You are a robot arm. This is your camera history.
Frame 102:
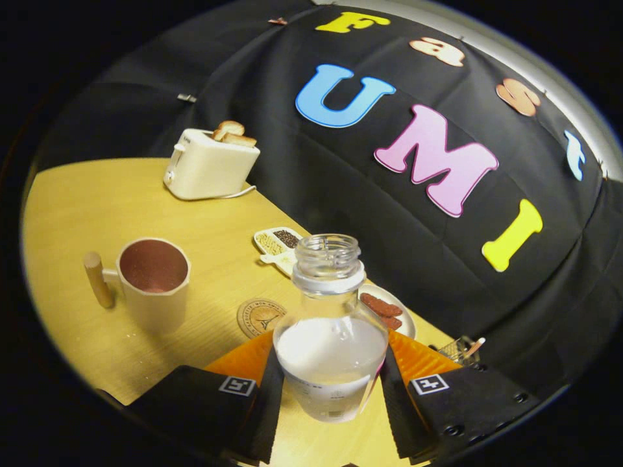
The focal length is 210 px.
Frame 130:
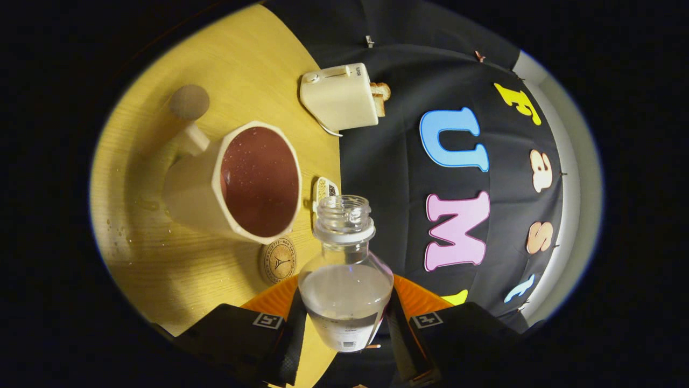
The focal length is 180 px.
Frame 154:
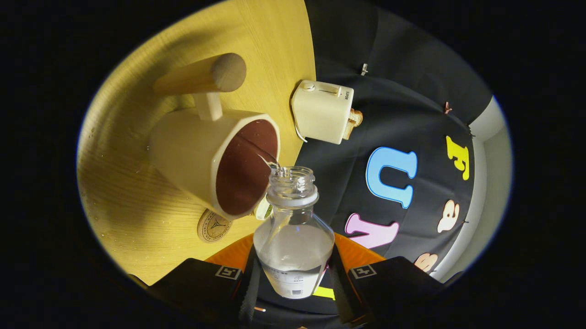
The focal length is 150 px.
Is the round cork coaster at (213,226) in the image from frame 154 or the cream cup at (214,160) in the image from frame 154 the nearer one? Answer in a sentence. In the depth comparison of the round cork coaster at (213,226) in the image from frame 154 and the cream cup at (214,160) in the image from frame 154, the closer one is the cream cup.
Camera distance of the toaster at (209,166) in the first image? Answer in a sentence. Relative to the camera, the toaster at (209,166) in the first image sits at a depth of 0.403 metres.
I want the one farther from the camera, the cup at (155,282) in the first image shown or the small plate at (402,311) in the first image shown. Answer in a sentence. Checking the cup at (155,282) in the first image shown against the small plate at (402,311) in the first image shown, the farther from the camera turns out to be the small plate.
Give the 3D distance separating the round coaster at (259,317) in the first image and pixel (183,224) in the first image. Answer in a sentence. The segment joining the round coaster at (259,317) in the first image and pixel (183,224) in the first image has a length of 0.268 metres.
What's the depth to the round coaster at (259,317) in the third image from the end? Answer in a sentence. Relative to the camera, the round coaster at (259,317) in the third image from the end sits at a depth of 0.276 metres.
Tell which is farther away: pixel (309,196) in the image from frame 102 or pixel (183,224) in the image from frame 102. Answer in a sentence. Of pixel (309,196) in the image from frame 102 and pixel (183,224) in the image from frame 102, the one with the larger depth is pixel (309,196) in the image from frame 102.
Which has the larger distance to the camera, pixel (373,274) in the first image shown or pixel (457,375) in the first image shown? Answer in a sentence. Ranking pixel (373,274) in the first image shown and pixel (457,375) in the first image shown by depth, the farther comes out as pixel (373,274) in the first image shown.
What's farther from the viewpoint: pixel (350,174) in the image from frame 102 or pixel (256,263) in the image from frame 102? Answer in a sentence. Between pixel (350,174) in the image from frame 102 and pixel (256,263) in the image from frame 102, the one lying at greater depth is pixel (350,174) in the image from frame 102.
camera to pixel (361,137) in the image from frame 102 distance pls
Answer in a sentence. Pixel (361,137) in the image from frame 102 appears at a camera distance of 0.594 metres.
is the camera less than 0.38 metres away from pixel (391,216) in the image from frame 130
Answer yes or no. No
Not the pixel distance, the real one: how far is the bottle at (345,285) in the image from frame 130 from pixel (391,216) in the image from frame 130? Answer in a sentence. As the crow flies, the bottle at (345,285) in the image from frame 130 to pixel (391,216) in the image from frame 130 is 0.582 metres.
